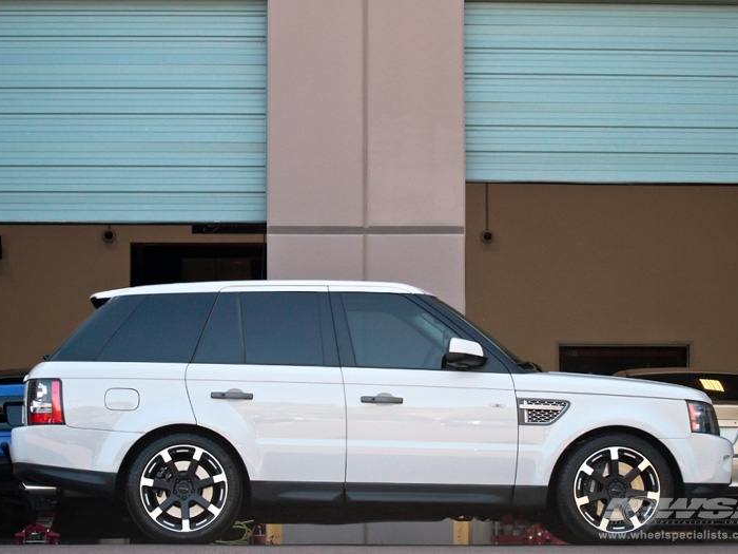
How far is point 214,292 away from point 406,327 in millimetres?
1341

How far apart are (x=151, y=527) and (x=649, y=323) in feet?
72.2

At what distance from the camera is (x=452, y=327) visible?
13.4 meters

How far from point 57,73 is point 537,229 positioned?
15.8 m

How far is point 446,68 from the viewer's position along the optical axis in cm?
1887

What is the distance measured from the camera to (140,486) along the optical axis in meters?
12.7

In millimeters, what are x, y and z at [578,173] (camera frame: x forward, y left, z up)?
(19466, -2026, 1000)

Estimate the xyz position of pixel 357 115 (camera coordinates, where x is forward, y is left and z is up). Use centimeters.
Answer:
(1878, 10, 151)

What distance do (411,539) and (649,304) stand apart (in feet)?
66.4

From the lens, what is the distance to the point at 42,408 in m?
12.9

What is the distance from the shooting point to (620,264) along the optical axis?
33837mm

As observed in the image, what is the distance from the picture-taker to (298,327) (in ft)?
44.1

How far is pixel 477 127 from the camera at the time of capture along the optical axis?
19.4 metres

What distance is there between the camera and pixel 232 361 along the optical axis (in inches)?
518

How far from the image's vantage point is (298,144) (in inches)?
738

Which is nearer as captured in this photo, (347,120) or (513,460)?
(513,460)

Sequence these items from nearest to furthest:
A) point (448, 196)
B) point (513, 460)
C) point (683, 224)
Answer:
1. point (513, 460)
2. point (448, 196)
3. point (683, 224)

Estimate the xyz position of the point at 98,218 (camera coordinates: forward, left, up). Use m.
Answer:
(19.13, 2.57, 0.55)

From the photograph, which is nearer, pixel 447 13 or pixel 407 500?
pixel 407 500

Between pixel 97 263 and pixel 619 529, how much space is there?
72.2 ft

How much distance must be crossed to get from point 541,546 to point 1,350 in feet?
71.8

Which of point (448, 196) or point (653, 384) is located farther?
point (448, 196)

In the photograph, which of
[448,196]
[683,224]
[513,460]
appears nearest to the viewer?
[513,460]
